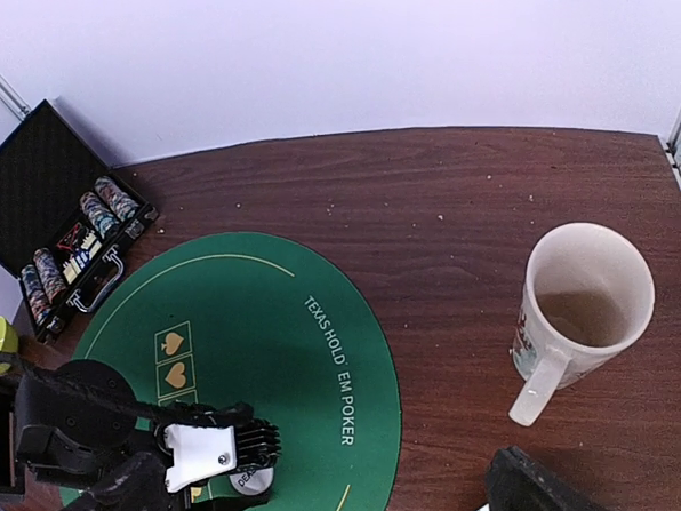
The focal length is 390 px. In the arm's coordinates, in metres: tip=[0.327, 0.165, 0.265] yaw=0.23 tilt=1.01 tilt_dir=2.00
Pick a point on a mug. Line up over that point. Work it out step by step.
Mug: pixel (587, 286)
Going straight down, the gripper lands at: (412, 484)
Offset right in the picture ≈ 0.165 m
Offset up in the picture ≈ 0.124 m
Picture right, in the arm's axes = (cos(yaw), sin(yaw)) = (cos(0.23), sin(0.23)) = (0.974, 0.228)
Picture up, in the arm's axes = (-sin(yaw), cos(yaw)) = (-0.228, 0.974)
Move = offset right * picture right + offset up * picture up = 0.165 * (0.974, 0.228) + 0.124 * (-0.228, 0.974) = (0.132, 0.158) m
New position = tip + move = (0.327, 0.165) + (0.132, 0.158) = (0.459, 0.323) m
Distance to move = sqrt(0.132^2 + 0.158^2) = 0.206 m
Lined up already (within 0.02 m)? 0.206 >= 0.02, so no
